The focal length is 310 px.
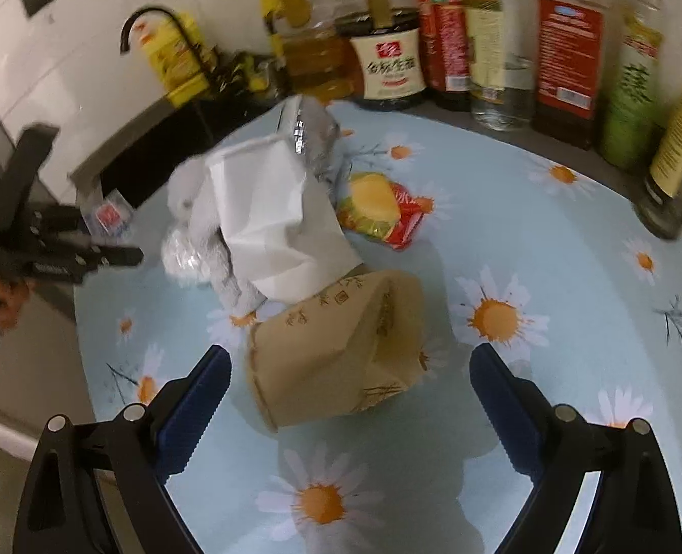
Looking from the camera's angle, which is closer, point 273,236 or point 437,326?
point 273,236

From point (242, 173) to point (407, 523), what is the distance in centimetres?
18.3

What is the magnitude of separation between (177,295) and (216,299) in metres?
0.044

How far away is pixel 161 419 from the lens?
2.68 inches

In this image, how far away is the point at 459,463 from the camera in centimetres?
12.2

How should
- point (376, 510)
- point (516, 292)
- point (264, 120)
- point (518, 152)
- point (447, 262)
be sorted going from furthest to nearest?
point (264, 120) → point (518, 152) → point (447, 262) → point (516, 292) → point (376, 510)

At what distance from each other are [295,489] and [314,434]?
0.033 metres

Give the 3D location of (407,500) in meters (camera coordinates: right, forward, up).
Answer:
(0.031, 0.118, -0.107)

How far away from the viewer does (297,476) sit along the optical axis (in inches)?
5.37

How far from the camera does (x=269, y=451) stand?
0.484ft

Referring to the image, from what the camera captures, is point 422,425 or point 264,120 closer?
point 422,425

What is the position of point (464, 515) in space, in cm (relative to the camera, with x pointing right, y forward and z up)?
(5.6, 10.5, -11.3)

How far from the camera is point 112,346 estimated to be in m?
0.220

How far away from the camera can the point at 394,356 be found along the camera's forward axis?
0.449 ft

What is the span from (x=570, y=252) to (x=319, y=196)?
0.547ft

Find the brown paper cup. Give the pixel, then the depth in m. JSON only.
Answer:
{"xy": [336, 344], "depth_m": 0.118}

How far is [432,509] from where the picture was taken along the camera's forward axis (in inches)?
4.40

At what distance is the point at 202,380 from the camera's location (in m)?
0.090
